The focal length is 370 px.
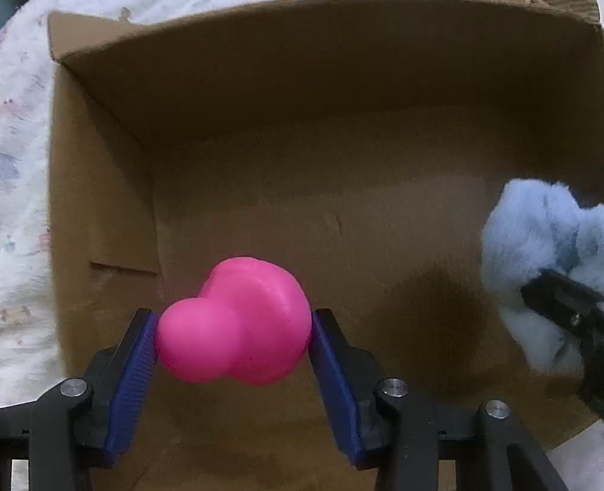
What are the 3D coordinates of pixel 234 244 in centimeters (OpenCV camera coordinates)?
(-3.8, -0.1, 20.4)

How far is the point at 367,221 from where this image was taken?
20.8 cm

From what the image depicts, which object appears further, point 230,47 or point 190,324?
point 230,47

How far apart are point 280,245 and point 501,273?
0.387 feet

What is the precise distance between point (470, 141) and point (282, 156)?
126 millimetres

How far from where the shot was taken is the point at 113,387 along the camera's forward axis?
2.89 inches

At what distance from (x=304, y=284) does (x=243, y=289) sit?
0.098 m

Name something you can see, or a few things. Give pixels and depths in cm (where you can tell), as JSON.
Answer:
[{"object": "pink squishy toy", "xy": [238, 328], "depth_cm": 10.6}, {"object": "plush", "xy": [559, 233]}, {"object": "open cardboard box", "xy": [96, 185], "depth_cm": 13.3}]

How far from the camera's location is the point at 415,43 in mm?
146

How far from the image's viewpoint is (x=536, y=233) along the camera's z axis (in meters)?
0.126

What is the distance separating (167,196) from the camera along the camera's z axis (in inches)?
8.05

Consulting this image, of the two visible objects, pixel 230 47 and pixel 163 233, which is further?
pixel 163 233

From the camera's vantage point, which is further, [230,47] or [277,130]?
[277,130]

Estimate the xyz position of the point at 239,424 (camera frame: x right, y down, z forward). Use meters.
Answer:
(-0.031, 0.100, 0.185)

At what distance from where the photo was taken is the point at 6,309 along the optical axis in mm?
193

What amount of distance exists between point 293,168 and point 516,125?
0.548 feet

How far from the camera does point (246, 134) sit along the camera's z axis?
210mm

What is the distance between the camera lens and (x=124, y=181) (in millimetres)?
163
